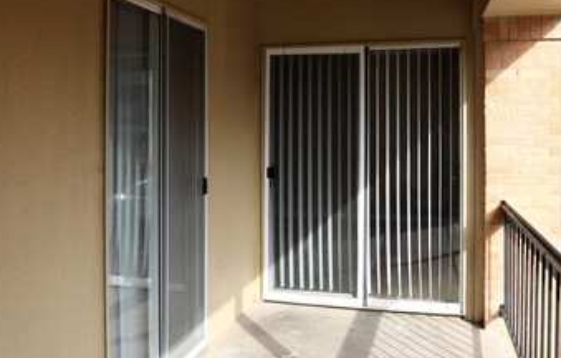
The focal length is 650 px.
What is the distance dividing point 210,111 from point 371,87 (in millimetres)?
1411

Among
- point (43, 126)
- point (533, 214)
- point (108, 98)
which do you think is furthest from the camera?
point (533, 214)

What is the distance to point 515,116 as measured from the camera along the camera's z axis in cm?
453

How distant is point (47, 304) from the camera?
242cm

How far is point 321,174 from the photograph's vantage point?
511 centimetres

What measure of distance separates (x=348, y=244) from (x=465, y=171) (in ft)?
3.41

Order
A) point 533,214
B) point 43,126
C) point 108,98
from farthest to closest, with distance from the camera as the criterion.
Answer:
point 533,214 → point 108,98 → point 43,126

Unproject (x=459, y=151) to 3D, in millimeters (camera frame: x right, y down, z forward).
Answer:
(1315, -202, 4817)

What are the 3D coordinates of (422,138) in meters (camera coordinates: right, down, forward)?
(1.06, -0.30, 4.89)

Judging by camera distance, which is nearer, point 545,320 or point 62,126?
point 62,126

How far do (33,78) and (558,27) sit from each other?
360cm

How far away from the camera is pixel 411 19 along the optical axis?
4800 mm

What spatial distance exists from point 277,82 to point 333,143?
2.19 feet

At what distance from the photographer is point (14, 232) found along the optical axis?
7.29 feet

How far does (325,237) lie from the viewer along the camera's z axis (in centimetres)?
512

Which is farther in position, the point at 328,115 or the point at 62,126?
the point at 328,115

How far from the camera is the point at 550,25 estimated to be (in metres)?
4.47

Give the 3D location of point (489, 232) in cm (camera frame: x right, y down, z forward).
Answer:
(145, 37, 456)

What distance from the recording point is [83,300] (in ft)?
8.74

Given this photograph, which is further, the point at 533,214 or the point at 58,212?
the point at 533,214

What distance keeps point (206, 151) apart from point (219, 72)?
59 cm

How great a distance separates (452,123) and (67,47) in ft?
10.3

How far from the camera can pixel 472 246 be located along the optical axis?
4802 mm
